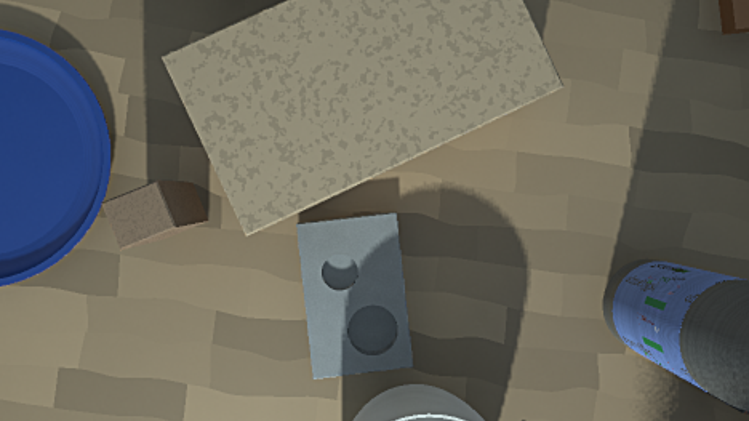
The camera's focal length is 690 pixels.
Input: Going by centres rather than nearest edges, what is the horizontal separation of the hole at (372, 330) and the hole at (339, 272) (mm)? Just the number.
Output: 35
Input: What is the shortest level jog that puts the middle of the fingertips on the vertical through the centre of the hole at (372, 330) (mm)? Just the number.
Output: 43
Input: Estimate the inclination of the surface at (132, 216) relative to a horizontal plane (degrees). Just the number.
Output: 0
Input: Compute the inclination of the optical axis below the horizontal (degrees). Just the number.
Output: 88
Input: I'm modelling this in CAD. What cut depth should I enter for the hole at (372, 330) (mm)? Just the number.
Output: 11
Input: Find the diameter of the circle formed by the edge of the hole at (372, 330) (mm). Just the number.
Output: 26
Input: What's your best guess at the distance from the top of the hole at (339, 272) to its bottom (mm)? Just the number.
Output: 8
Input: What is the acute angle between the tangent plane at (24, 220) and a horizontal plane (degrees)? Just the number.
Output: 0
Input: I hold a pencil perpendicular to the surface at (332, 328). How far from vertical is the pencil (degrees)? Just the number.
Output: 0
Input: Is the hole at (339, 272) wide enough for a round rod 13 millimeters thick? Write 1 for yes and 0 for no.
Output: 1
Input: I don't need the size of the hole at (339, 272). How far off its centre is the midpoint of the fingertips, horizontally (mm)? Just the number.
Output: 13
